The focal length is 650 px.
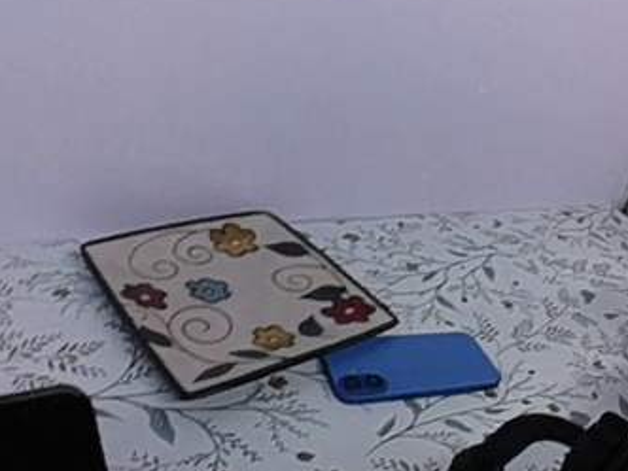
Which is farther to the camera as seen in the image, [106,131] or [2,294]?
[106,131]

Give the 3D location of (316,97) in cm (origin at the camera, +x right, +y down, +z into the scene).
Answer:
(0.1, -13.9, 64.2)

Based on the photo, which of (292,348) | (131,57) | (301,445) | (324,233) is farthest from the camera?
(324,233)

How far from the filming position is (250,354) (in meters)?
0.481

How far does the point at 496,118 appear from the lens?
756 millimetres

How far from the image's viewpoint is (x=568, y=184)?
881 mm

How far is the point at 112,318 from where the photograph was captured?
1.662ft

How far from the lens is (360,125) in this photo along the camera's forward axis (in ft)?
2.235

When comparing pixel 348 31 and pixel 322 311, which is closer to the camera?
pixel 322 311

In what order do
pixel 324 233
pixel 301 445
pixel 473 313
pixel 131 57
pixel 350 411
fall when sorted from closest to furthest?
pixel 301 445 < pixel 350 411 < pixel 131 57 < pixel 473 313 < pixel 324 233

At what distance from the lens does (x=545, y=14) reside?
70.5 centimetres

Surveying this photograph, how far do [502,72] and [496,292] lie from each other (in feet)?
0.874

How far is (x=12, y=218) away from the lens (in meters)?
0.563

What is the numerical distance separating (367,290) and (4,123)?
1.168 ft

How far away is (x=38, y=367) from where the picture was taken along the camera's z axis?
442mm

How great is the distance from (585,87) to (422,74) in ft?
0.895

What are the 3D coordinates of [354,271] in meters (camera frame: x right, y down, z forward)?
(0.040, 0.035, 0.637)

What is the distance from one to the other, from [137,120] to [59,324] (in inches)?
7.78

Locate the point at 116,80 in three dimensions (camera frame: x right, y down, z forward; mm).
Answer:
(-178, -135, 547)

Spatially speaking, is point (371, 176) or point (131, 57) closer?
point (131, 57)

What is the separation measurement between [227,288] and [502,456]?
0.366m

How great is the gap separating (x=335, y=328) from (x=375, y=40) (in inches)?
11.70

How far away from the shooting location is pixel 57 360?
45.3cm
